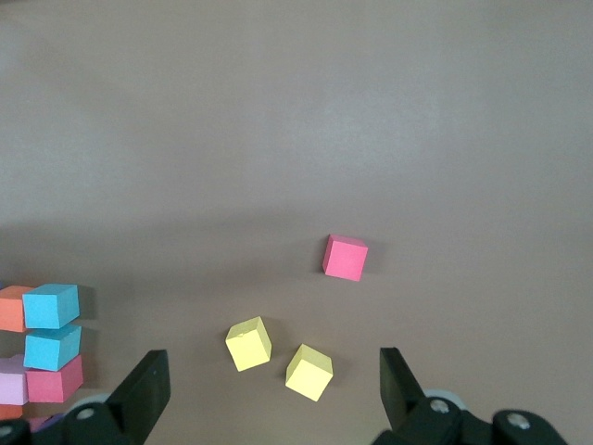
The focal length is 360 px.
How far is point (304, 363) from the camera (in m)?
0.624
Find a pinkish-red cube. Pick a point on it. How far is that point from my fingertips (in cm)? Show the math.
Where the fingertips would meet: at (274, 354), depth ≈ 16.4 cm
Pinkish-red cube: at (345, 259), depth ≈ 59.0 cm
Forward = object depth − fingertip depth = 59.0 − 16.4 = 42.6 cm
Right of the fingertips ≈ 8.7 cm
Down from the fingertips ≈ -0.2 cm
Total distance = √(forward² + right² + down²) = √(42.6² + 8.7² + (-0.2)²) = 43.5 cm
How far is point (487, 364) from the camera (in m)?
0.684
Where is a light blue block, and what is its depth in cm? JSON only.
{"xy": [50, 305], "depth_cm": 59.9}
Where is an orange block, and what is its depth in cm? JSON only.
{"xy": [15, 303], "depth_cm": 60.3}
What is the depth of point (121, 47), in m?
0.600
